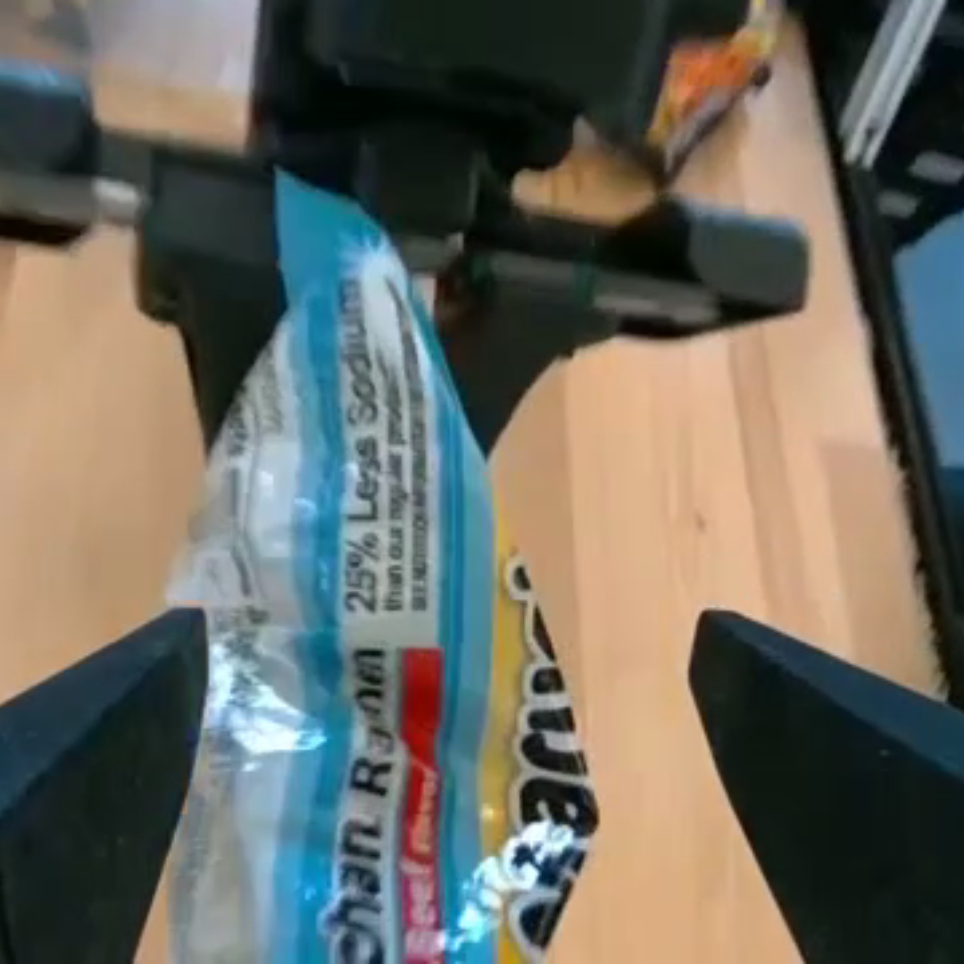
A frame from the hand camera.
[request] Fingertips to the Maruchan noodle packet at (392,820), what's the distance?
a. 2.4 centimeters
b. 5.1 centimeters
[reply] a.
